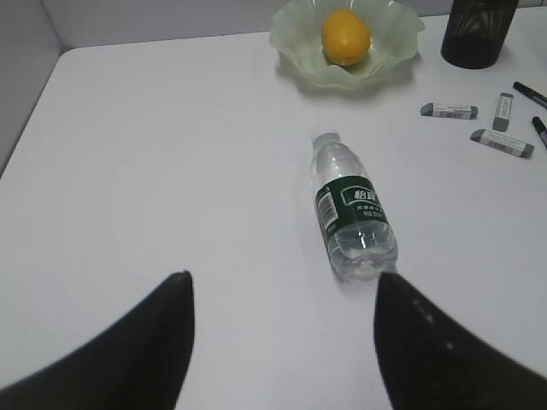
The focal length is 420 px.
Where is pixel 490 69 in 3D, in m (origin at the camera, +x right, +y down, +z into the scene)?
(0.301, -0.167, 0.590)

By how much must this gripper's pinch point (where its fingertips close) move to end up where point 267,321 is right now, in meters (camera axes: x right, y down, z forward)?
(-0.008, 0.078, 0.243)

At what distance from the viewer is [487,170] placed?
0.466 metres

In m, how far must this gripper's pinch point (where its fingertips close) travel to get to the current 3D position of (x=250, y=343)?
0.251

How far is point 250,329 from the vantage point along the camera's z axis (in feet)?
1.180

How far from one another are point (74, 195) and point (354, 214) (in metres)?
0.311

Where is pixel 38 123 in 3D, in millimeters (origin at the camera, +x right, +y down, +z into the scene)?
(-312, -88, 561)

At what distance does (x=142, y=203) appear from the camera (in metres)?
0.460

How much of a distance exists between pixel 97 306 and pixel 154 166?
0.177 meters

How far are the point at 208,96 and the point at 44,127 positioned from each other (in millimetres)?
218

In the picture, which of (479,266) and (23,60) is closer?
(479,266)

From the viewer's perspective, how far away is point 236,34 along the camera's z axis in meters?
0.689

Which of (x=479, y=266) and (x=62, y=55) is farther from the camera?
(x=62, y=55)

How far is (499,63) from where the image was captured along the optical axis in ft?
1.961

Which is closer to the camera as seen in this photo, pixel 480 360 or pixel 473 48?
pixel 480 360

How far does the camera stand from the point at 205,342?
355mm

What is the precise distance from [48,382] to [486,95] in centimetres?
59.8

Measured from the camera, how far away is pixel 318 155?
1.442ft

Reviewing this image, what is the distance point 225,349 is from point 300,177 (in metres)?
0.205

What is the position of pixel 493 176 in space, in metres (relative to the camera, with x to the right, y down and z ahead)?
(0.238, -0.015, 0.460)

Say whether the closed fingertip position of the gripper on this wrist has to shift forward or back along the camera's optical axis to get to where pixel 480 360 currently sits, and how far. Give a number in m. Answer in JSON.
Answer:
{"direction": "back", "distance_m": 0.044}

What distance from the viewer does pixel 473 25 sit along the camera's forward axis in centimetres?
55.9

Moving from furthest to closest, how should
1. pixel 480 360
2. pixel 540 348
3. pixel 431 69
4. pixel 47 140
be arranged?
pixel 431 69 → pixel 47 140 → pixel 540 348 → pixel 480 360

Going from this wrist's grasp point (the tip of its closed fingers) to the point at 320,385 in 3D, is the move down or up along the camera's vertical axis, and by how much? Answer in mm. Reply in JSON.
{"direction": "down", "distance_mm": 116}

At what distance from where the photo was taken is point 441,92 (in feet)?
1.841

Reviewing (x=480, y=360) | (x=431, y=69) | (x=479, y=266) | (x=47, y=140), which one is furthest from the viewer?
(x=431, y=69)

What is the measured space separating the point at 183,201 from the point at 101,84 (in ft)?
0.895
